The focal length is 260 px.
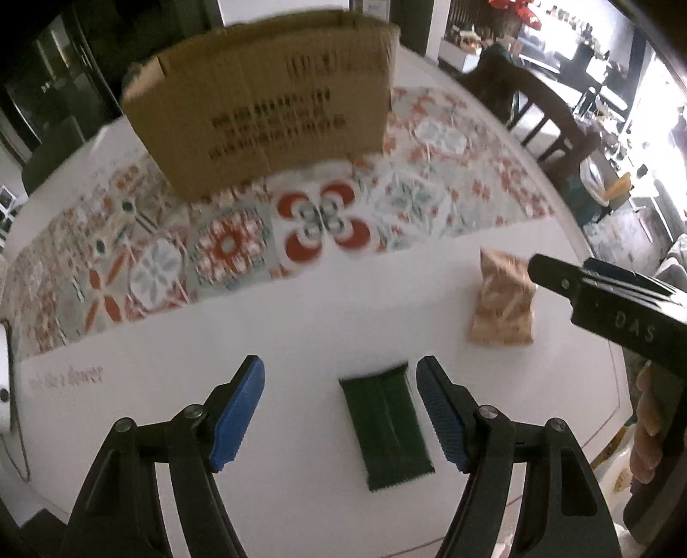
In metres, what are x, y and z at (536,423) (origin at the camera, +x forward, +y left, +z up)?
(0.165, -0.175, -0.117)

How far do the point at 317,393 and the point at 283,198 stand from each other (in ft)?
0.592

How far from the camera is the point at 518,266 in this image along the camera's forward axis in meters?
0.186

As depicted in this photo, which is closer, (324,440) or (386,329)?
(324,440)

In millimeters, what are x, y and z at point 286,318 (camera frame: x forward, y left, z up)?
(203, 42, -21)

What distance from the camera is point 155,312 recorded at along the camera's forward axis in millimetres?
206

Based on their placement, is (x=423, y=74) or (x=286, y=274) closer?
(x=286, y=274)

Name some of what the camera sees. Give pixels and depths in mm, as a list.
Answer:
- open cardboard box (266, 103): 168 mm
- dark green snack packet (389, 425): 167 mm

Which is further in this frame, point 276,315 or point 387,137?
point 387,137

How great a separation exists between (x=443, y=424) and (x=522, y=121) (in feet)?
2.192

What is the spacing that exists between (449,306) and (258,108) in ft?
0.747

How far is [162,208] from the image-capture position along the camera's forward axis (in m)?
0.249

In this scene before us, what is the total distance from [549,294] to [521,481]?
184mm

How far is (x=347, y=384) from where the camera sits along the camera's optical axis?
17.9cm

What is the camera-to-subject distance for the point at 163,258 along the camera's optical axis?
22.5cm

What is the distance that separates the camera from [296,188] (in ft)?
0.812

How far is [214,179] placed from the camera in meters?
0.227

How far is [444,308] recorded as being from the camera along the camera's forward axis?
0.668 ft
